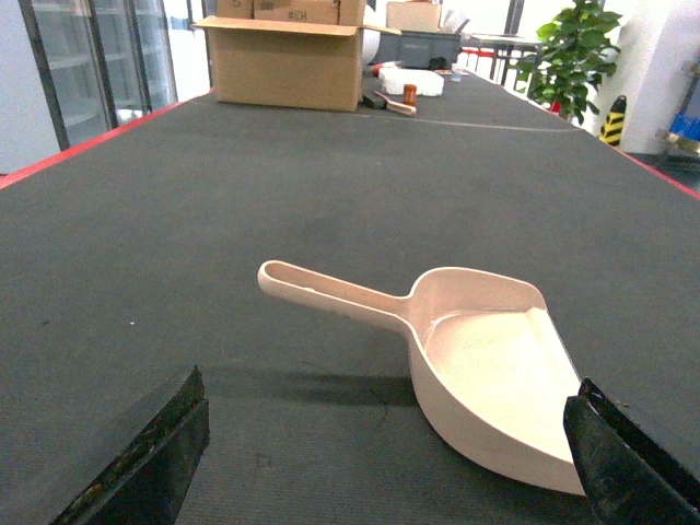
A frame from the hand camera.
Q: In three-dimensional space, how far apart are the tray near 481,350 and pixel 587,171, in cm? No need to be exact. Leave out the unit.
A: 74
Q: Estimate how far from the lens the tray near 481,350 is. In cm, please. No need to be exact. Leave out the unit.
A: 42
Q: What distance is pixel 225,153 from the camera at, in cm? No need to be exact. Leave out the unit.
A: 104
